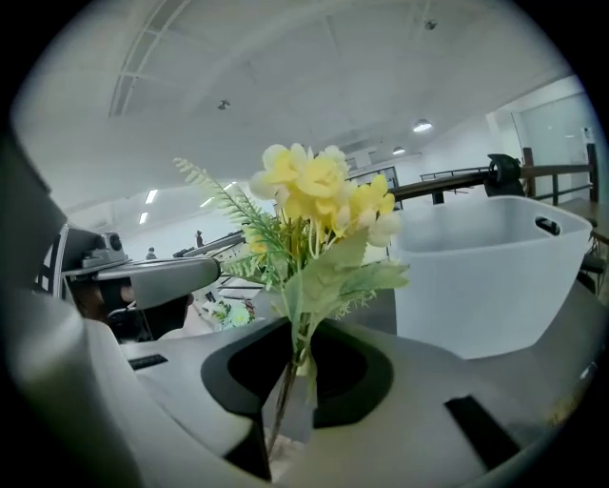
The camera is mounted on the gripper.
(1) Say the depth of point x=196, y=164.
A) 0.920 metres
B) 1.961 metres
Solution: B) 1.961 metres
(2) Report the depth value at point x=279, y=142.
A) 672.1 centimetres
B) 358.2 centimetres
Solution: B) 358.2 centimetres
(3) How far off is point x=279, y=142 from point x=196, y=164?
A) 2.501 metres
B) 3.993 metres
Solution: A) 2.501 metres
